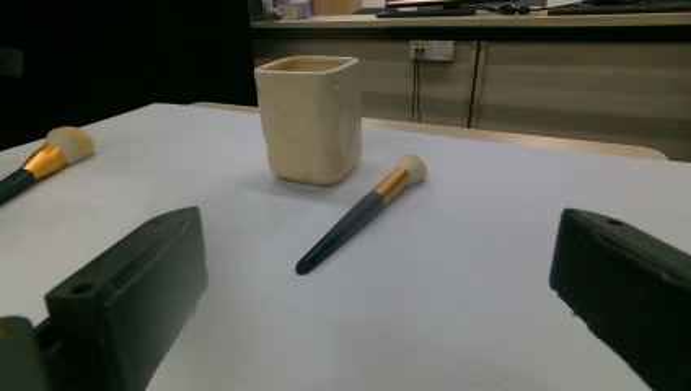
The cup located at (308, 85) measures 0.096 m across.
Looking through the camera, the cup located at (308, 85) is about 0.293 m away.
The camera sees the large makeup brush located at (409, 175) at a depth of 0.328 m.
